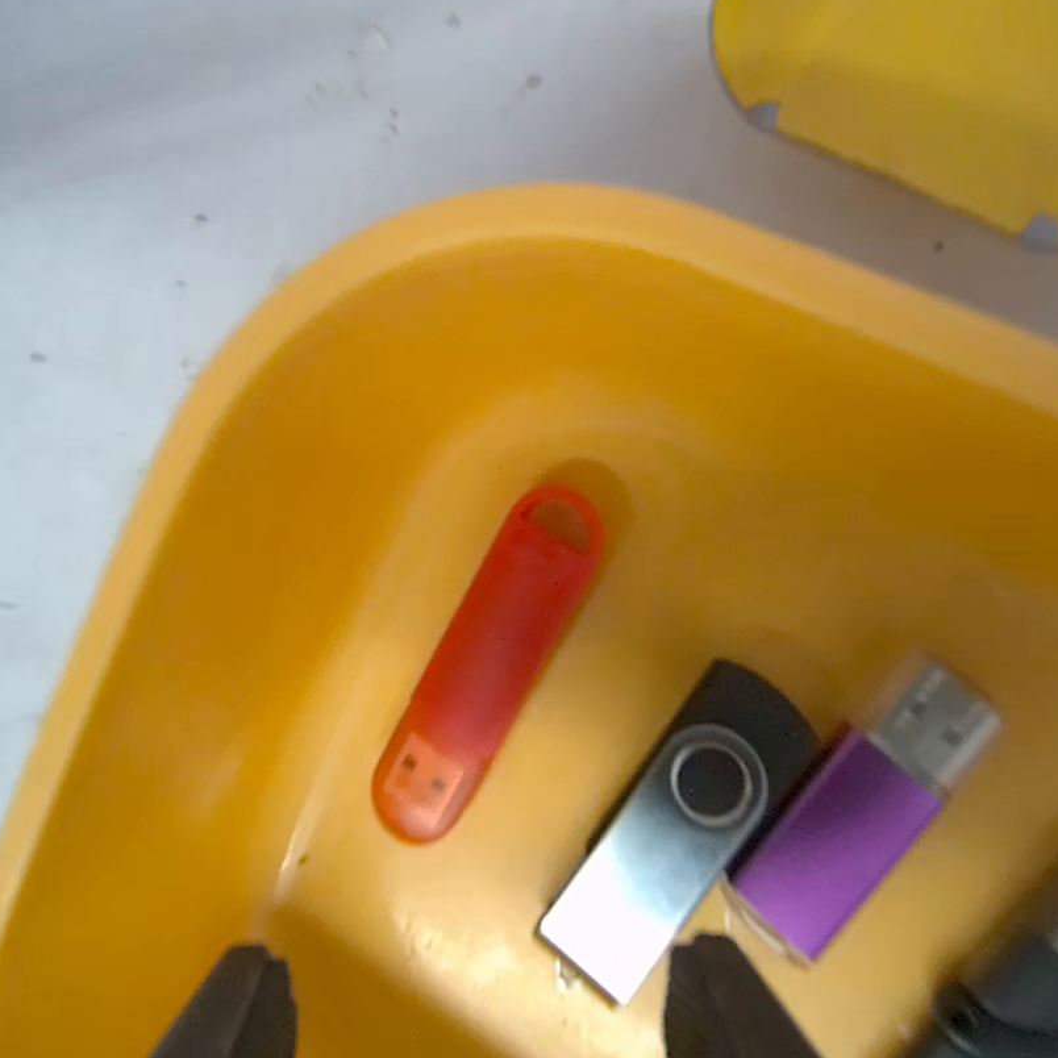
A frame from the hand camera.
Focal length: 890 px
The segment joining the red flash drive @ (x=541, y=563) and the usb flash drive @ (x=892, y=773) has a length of 0.061 metres.
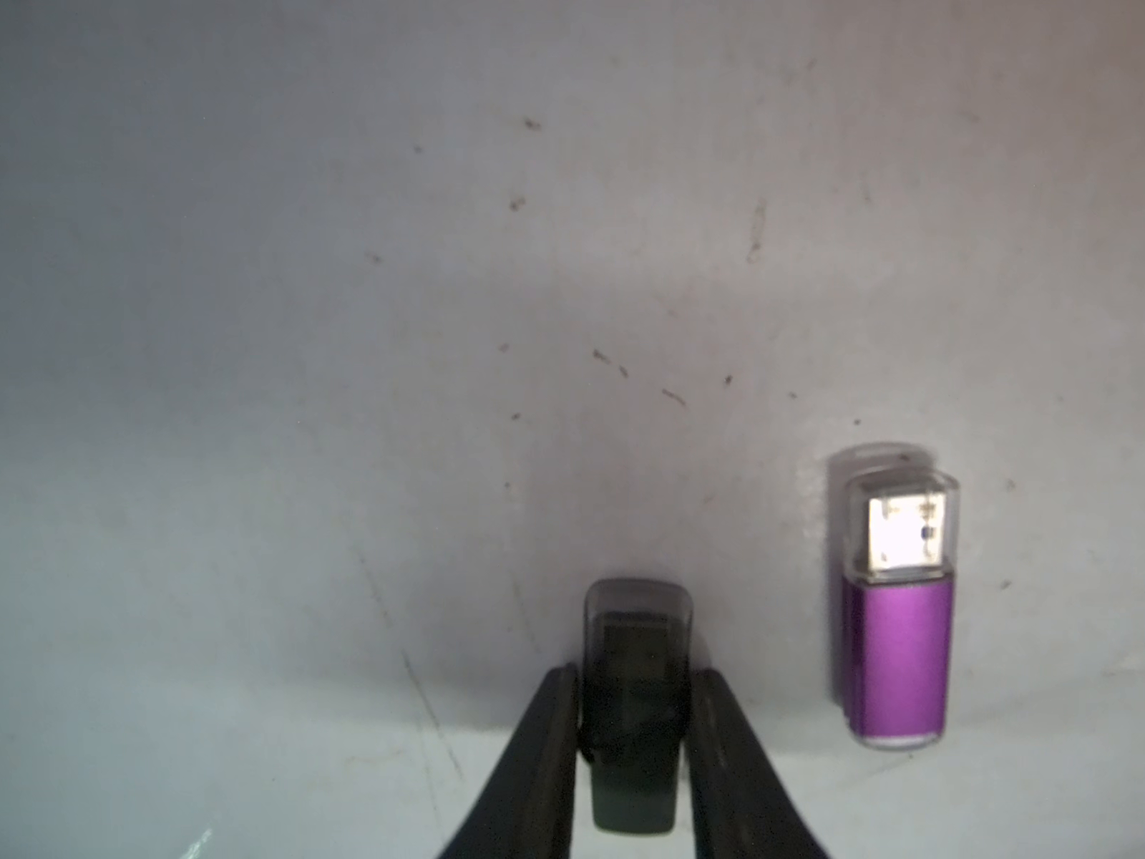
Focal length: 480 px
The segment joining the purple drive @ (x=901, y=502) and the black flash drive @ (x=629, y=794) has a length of 0.070 metres.
